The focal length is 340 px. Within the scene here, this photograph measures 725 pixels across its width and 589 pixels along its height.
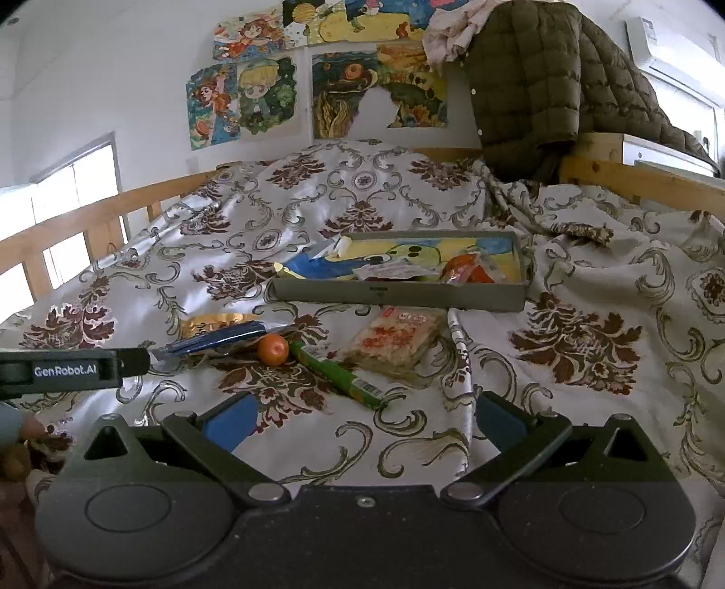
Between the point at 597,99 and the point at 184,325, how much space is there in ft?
3.492

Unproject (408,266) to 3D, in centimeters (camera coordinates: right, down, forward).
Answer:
(6.2, -7.1, 50.6)

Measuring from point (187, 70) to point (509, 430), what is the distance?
1692 mm

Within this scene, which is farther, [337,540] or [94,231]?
[94,231]

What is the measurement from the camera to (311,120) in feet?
3.882

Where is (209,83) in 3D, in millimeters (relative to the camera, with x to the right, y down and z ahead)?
(-681, -990, 1092)

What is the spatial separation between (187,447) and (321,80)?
55.78 inches

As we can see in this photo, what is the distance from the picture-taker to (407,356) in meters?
0.326

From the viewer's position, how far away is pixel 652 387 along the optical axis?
23.1 centimetres

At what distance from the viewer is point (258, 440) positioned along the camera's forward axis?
0.252 metres

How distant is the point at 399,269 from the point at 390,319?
12.9 centimetres

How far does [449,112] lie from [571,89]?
639 mm

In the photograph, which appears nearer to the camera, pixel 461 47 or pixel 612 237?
pixel 612 237

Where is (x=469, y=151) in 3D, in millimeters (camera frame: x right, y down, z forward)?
(389, -614, 1141)

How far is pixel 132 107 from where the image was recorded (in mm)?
1113

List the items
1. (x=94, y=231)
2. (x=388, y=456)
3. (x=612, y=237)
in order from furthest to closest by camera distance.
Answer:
(x=94, y=231), (x=612, y=237), (x=388, y=456)

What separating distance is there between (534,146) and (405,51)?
0.709 metres

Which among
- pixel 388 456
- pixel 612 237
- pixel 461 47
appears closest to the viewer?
pixel 388 456

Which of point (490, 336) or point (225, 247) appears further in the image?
point (225, 247)

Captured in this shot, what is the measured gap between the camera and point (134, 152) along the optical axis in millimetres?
1222

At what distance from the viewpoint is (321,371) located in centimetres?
33.0

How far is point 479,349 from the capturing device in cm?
32.5

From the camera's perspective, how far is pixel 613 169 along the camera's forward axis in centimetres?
51.1
